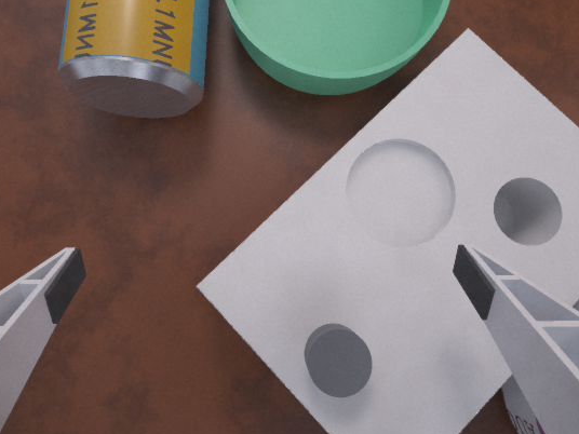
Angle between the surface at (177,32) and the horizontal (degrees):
48
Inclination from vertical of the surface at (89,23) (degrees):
71
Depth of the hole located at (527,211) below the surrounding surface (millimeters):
29
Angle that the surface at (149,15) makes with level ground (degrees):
26
